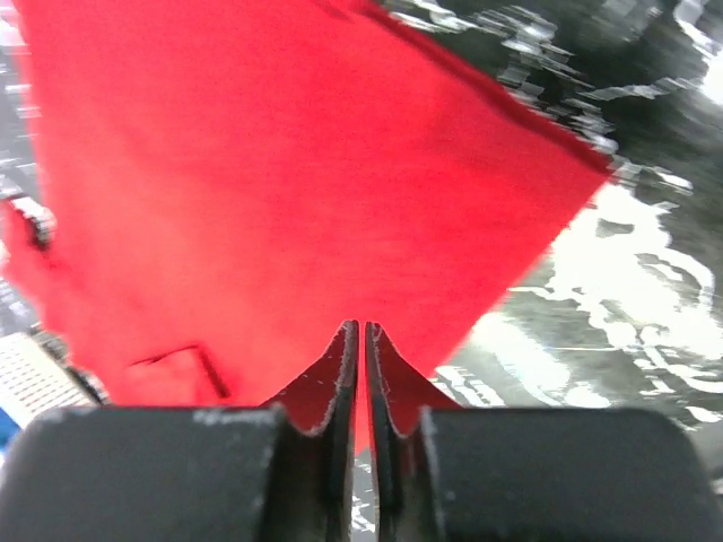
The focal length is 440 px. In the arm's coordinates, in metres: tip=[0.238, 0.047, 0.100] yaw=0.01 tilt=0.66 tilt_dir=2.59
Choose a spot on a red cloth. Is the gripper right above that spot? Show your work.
Red cloth: at (272, 174)
Spot straight below the gripper: (462, 236)
Offset right in the picture ≈ -0.119 m
Offset up in the picture ≈ 0.011 m
Picture right, in the arm's axes = (cos(yaw), sin(yaw)) = (cos(0.01), sin(0.01)) = (1.000, 0.010)
Picture up, in the arm's axes = (-sin(yaw), cos(yaw)) = (-0.010, 1.000)
Move = offset right × picture right + offset up × picture up = -0.119 × (1.000, 0.010) + 0.011 × (-0.010, 1.000) = (-0.119, 0.010) m
New position = tip + move = (0.238, 0.047) + (-0.119, 0.010) = (0.119, 0.057) m
Distance to move = √((-0.119)² + 0.010²) = 0.119 m
Lined up (within 0.02 m)? 0.119 ≥ 0.02, so no
